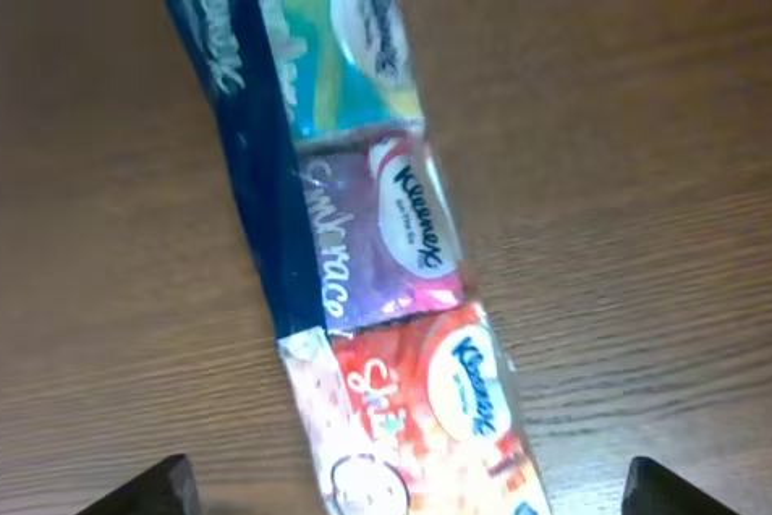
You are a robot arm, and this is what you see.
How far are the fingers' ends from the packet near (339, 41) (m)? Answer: 0.115
